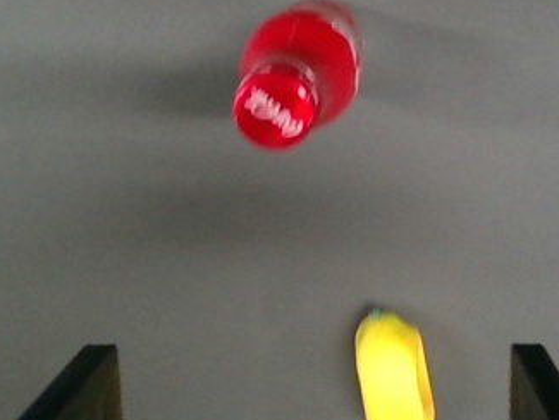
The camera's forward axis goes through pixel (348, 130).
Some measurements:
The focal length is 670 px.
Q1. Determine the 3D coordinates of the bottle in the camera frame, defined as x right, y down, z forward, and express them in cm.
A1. (-1.6, -2.4, 22.5)

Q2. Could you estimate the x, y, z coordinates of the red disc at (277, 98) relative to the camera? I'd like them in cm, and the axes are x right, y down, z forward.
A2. (-2.2, -1.0, 20.9)

